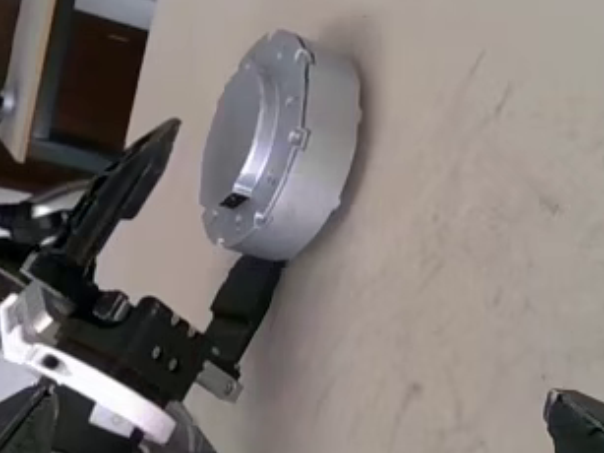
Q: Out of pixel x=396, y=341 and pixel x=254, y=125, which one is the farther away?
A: pixel x=254, y=125
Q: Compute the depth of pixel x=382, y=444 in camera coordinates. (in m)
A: 0.269
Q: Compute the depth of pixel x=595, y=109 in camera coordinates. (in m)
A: 0.214
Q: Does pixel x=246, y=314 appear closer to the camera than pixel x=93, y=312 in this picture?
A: no
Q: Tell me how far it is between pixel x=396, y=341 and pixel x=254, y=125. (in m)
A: 0.104
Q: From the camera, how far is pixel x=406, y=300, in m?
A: 0.272
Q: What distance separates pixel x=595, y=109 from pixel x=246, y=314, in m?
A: 0.183
